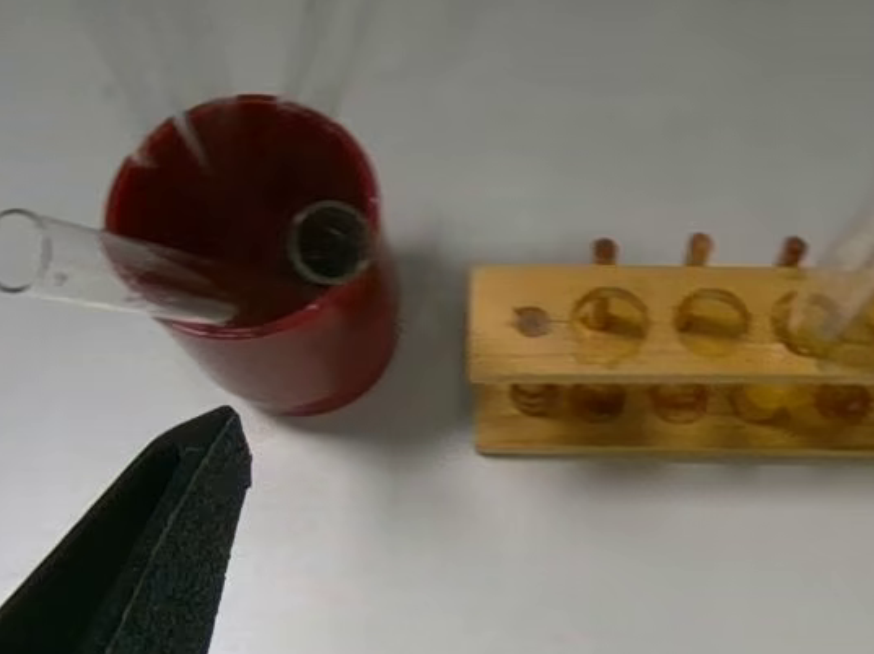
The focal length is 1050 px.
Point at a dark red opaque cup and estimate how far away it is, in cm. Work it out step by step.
Pixel: (303, 348)
Edge pixels: (190, 112), (354, 399)
Apparent size = sqrt((354 - 190)^2 + (399 - 112)^2) = 331 px
Actual size ≈ 10.8 cm
Distance from the camera = focal length * actual size / apparent size = 1050 * 10.8 / 331 = 34.3 cm
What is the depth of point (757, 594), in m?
0.38
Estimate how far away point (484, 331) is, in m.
0.31
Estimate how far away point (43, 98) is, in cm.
42.8
